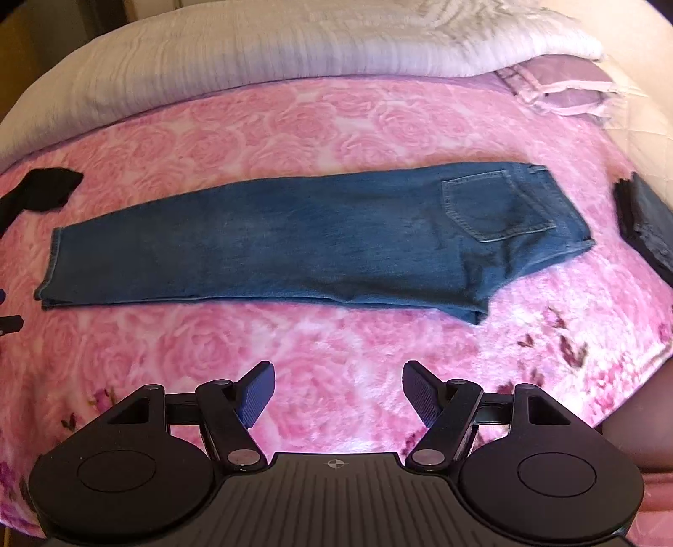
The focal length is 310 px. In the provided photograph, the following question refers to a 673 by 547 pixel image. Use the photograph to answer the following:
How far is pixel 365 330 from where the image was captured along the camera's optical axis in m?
0.363

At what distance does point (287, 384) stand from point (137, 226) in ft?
1.090

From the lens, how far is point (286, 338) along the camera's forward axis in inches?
14.07

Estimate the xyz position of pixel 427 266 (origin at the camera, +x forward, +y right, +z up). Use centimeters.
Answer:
(38.9, 12.8, 3.0)

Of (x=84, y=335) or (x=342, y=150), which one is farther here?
(x=342, y=150)

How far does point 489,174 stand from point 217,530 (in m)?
0.581

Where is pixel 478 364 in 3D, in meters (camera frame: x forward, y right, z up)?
(0.347, 0.185, -0.092)

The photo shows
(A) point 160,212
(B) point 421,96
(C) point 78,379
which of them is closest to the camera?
(C) point 78,379

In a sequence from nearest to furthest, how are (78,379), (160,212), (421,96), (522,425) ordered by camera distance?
(522,425)
(78,379)
(160,212)
(421,96)

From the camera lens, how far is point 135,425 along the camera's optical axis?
6.0cm

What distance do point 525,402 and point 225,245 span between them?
39.4 centimetres

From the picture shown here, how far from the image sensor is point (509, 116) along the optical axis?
2.055ft

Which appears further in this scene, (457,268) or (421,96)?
(421,96)

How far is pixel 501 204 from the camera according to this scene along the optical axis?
44.8cm

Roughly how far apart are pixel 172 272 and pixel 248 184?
169mm

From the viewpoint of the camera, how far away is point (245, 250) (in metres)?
0.400

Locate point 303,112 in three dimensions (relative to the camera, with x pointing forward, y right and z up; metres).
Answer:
(0.548, -0.050, 0.353)

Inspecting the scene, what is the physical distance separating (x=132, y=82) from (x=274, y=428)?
29.02 inches

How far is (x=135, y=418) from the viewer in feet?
0.234

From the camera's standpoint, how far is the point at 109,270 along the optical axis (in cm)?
37.6

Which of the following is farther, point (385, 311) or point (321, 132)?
point (321, 132)

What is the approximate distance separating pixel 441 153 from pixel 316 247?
1.094 ft

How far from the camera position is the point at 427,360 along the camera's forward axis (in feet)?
1.147
